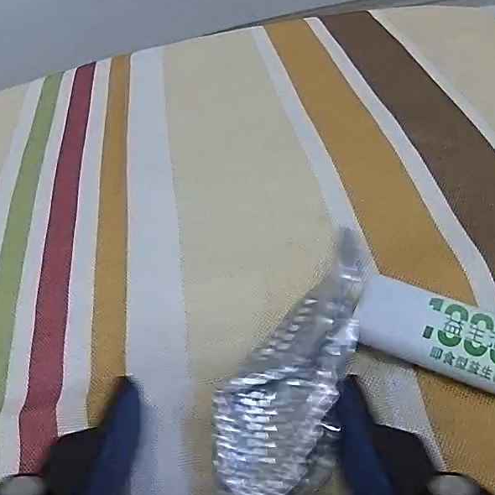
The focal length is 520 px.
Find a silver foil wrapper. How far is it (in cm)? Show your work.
Location: (273, 434)
Endpoints: (222, 385), (331, 406)
Size in pixels = sqrt((331 - 222)**2 + (406 - 385)**2) = 111 px
True size ~ 2.5 cm
Distance from the camera = focal length * true size / size in pixels = 520 * 2.5 / 111 = 11.7 cm
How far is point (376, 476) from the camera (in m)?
0.086
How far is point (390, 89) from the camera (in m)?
0.208
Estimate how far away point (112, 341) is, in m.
0.148
